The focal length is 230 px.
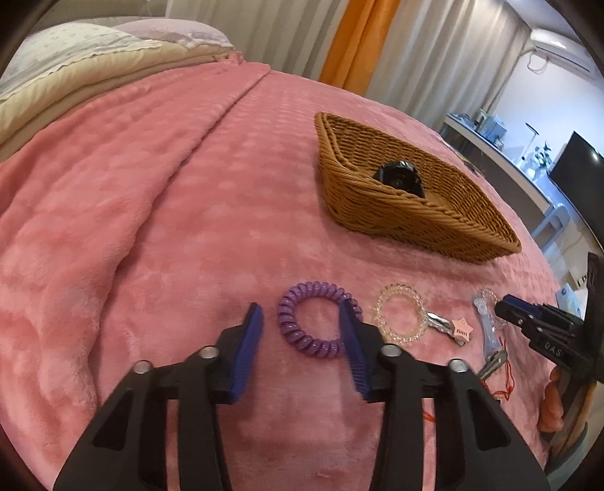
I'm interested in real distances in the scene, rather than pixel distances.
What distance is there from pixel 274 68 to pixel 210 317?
6.425 feet

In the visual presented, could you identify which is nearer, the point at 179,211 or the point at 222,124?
the point at 179,211

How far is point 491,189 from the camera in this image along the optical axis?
0.702 meters

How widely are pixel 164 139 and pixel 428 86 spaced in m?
2.258

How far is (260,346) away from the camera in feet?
0.374

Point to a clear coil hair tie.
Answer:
(400, 314)

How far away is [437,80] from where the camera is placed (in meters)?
1.410

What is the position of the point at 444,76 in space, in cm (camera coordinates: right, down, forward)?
(130.6, -158.1, 136.3)

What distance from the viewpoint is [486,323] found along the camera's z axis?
0.537 ft

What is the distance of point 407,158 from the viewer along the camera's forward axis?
0.979 feet

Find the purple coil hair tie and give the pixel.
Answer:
[315,321]

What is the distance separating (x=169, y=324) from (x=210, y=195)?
11.4cm

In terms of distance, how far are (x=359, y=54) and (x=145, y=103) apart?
1.844m

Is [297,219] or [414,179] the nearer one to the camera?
[297,219]

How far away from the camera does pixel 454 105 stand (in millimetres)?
1556

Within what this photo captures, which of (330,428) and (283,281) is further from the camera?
(283,281)

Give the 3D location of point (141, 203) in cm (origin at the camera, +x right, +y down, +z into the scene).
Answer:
(-11.5, -3.3, 13.5)

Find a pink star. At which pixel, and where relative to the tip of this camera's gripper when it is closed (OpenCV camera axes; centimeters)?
(453,329), offset (12.4, 2.9, 2.2)

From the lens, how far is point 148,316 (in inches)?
4.04

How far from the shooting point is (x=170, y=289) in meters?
0.117

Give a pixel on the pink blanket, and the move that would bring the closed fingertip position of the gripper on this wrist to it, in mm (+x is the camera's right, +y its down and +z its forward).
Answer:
(151, 212), offset (-114, -64, 18)
